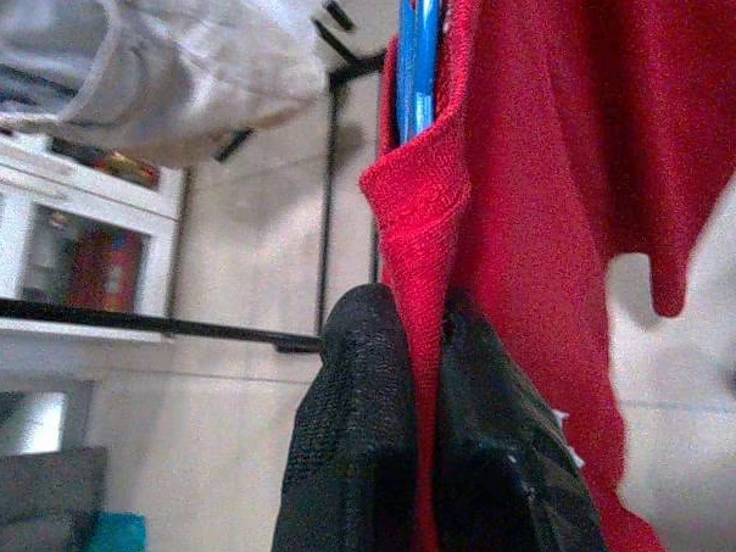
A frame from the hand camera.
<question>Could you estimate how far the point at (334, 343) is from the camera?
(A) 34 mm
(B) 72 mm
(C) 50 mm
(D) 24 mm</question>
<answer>B</answer>
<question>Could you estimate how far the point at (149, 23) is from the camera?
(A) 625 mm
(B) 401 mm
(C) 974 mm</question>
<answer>A</answer>
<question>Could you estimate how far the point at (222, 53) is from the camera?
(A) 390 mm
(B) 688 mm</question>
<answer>B</answer>
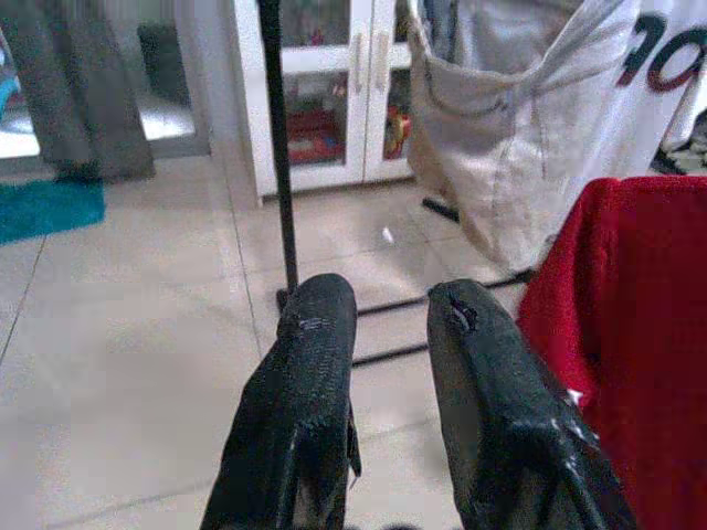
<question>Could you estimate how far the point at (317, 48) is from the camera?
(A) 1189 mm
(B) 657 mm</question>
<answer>A</answer>
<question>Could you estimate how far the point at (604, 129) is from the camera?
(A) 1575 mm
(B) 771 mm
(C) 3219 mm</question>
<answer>B</answer>
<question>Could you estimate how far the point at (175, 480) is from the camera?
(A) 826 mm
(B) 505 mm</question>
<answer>A</answer>
